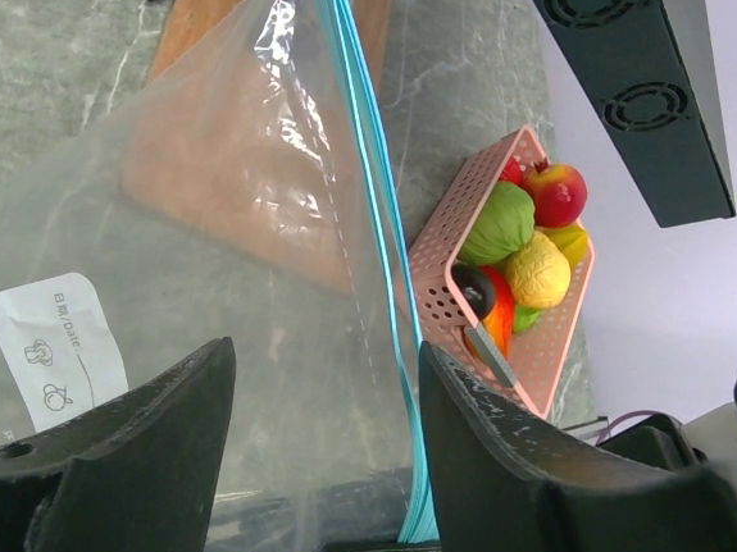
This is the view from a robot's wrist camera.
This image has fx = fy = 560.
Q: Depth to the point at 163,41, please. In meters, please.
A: About 0.415m.
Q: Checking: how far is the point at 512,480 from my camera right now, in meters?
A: I'd estimate 0.066m.
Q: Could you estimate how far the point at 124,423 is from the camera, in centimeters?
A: Approximately 8.6cm.
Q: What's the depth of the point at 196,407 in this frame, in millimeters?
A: It's 108mm away.
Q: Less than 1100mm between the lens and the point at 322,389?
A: Yes
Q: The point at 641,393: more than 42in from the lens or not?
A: No
